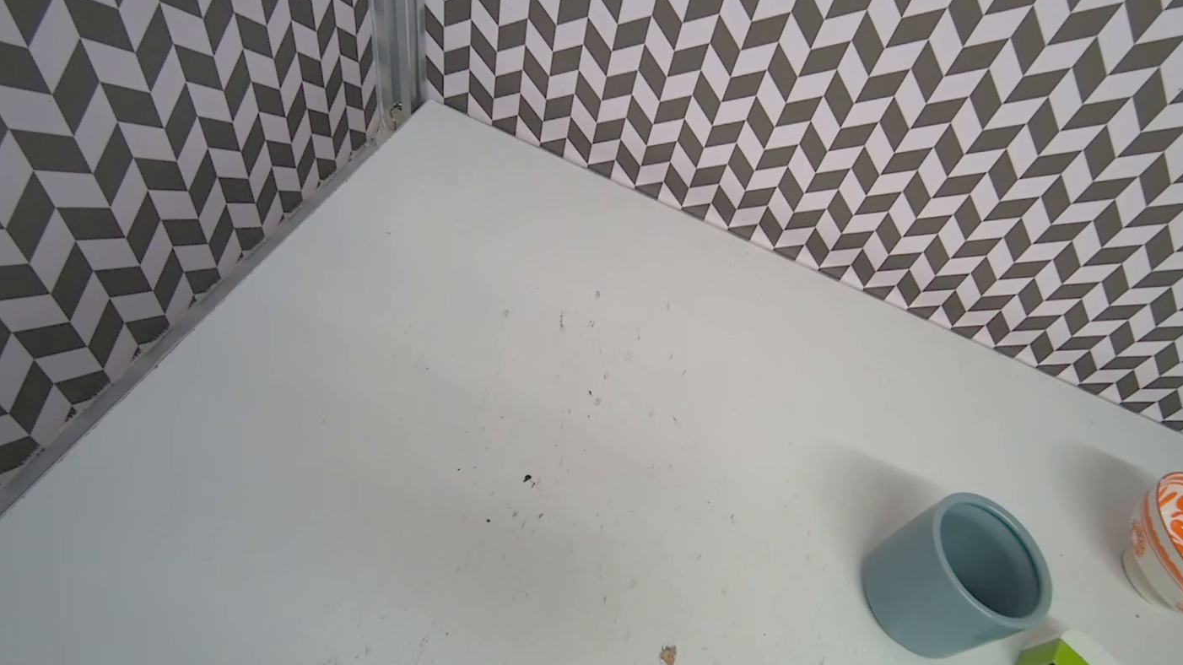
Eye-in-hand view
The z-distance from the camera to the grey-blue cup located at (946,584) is 31.1 centimetres.
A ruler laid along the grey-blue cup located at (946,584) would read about 9.9 centimetres.
